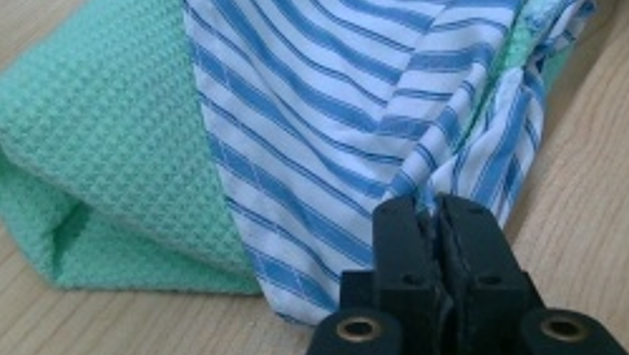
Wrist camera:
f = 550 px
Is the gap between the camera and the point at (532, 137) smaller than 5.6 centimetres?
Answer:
no
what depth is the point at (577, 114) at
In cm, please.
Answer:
About 13.5 centimetres.
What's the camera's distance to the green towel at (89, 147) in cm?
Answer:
It's about 12.1 centimetres away.
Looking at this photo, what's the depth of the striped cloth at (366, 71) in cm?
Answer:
It's about 14.2 centimetres away.
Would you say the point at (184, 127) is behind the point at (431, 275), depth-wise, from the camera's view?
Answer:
yes
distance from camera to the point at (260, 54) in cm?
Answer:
13.1 centimetres from the camera.
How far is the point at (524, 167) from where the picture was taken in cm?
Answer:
The camera is 11.4 centimetres from the point at (524, 167).
